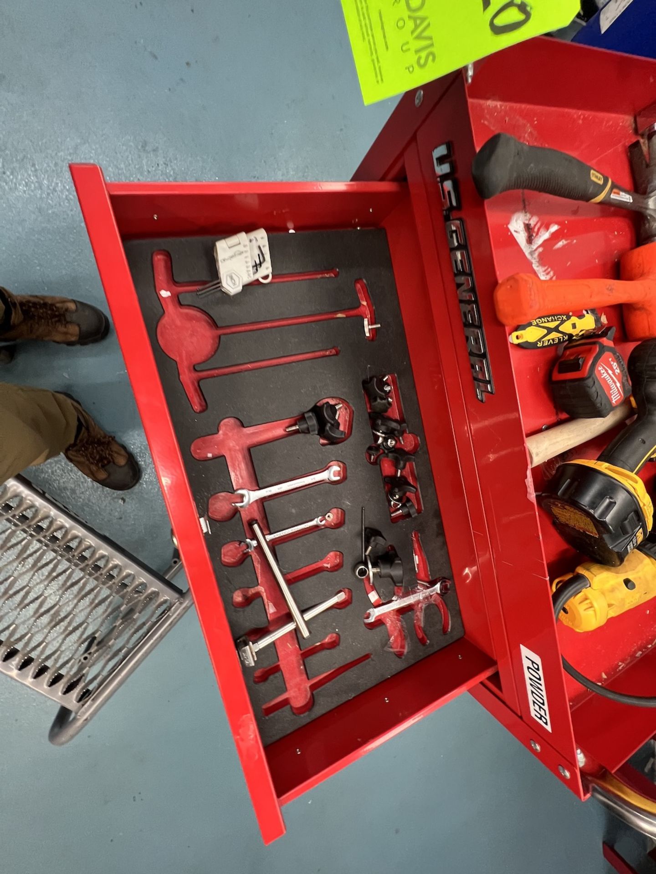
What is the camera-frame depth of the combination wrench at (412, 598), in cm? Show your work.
Edges: (364, 619), (449, 580)
Physical size across the view ~ 15.6 cm
Size in the image = sqrt((449 - 364)**2 + (619 - 580)**2) = 94 px
Focal length ~ 460 px
Distance from the camera = focal length * physical size / size in the image = 460 * 15.6 / 94 = 76.3 cm
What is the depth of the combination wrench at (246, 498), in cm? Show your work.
Edges: (208, 511), (346, 472)
Physical size across the view ~ 20.9 cm
Size in the image = sqrt((346 - 208)**2 + (511 - 472)**2) = 143 px
Distance from the camera = focal length * physical size / size in the image = 460 * 20.9 / 143 = 67.2 cm
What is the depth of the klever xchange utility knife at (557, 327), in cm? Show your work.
Edges: (508, 339), (606, 320)
Physical size across the view ~ 13.1 cm
Size in the image = sqrt((606 - 508)**2 + (339 - 320)**2) = 100 px
Distance from the camera = focal length * physical size / size in the image = 460 * 13.1 / 100 = 60.3 cm
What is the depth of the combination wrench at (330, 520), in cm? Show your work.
Edges: (220, 558), (344, 517)
Physical size across the view ~ 20.0 cm
Size in the image = sqrt((344 - 220)**2 + (558 - 517)**2) = 131 px
Distance from the camera = focal length * physical size / size in the image = 460 * 20.0 / 131 = 70.2 cm
